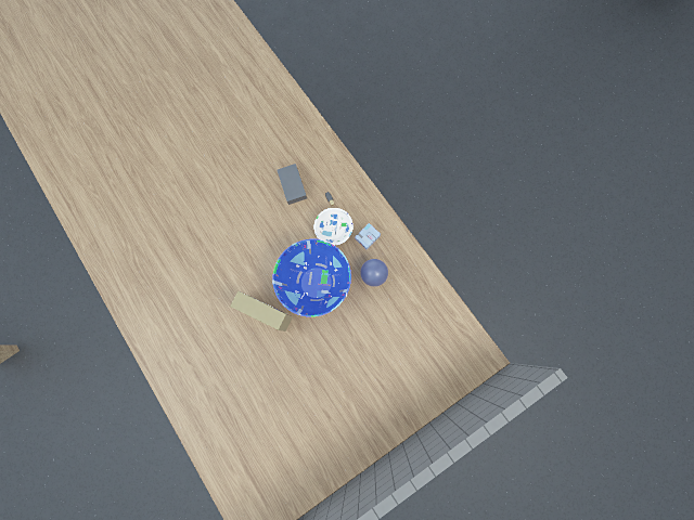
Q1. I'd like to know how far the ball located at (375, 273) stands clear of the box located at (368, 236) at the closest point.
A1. 34 mm

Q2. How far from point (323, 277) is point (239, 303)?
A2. 211 mm

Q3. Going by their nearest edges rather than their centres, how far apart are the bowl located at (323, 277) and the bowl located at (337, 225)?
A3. 23 mm

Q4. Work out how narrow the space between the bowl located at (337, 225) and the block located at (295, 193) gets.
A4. 67 mm

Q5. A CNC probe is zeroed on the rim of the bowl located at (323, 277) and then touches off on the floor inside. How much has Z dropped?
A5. 83 mm

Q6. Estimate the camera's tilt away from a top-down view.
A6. 12°

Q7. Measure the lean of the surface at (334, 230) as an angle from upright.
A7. 90°

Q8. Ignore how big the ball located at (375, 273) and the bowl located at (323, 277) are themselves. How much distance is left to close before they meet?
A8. 37 mm

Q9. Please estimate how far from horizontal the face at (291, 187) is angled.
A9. 0°

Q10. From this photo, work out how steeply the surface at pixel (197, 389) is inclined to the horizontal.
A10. 0°

